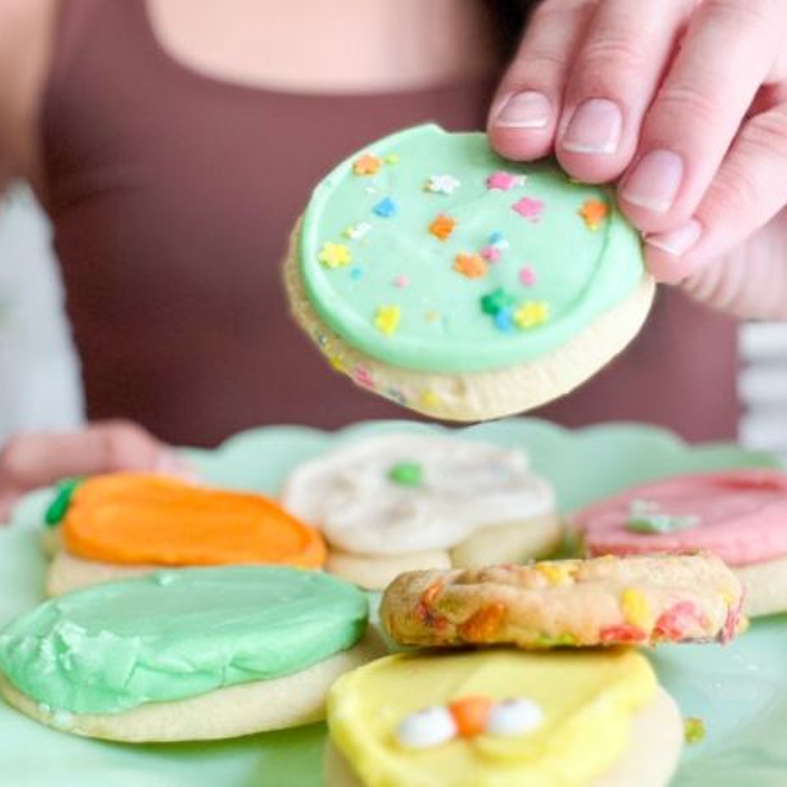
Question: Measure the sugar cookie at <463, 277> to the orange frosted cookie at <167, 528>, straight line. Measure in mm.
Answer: 120 mm.

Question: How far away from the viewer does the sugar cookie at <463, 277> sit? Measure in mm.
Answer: 450 mm.

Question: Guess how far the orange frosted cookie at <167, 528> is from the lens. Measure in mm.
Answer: 533 mm.

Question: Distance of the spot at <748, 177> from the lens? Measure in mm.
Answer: 446 mm.

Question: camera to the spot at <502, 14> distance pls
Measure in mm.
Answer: 721 mm.

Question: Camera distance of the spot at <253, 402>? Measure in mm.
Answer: 715 mm.

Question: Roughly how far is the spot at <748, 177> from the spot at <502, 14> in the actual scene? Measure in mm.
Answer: 288 mm.

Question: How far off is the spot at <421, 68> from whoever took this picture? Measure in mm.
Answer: 731 mm.

